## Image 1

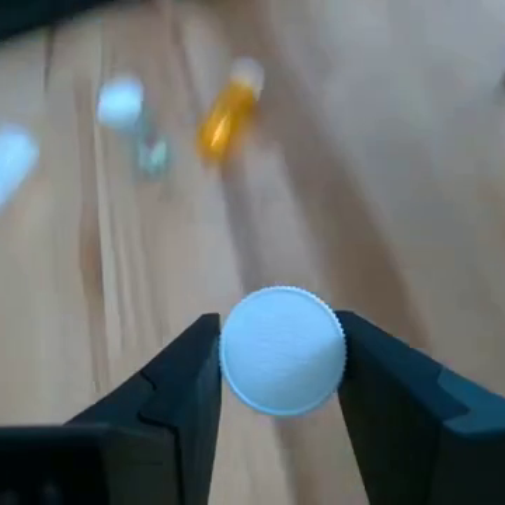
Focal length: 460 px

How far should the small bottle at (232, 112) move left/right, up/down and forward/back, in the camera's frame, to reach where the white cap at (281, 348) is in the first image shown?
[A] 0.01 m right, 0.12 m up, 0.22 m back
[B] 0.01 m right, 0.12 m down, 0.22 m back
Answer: [B] 0.01 m right, 0.12 m down, 0.22 m back
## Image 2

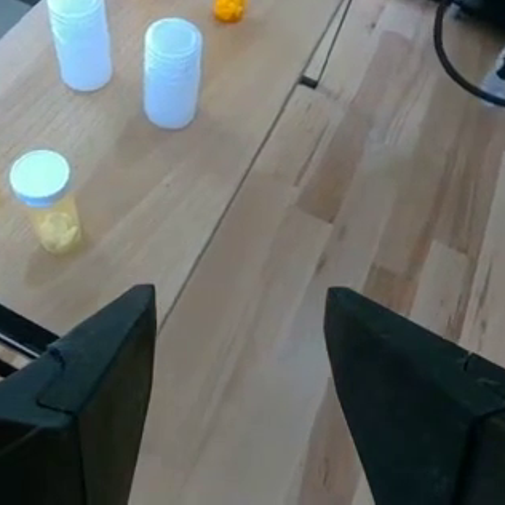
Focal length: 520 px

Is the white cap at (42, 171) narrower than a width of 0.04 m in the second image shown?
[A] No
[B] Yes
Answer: [B] Yes
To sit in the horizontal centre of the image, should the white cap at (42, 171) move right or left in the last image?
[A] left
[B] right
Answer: [B] right
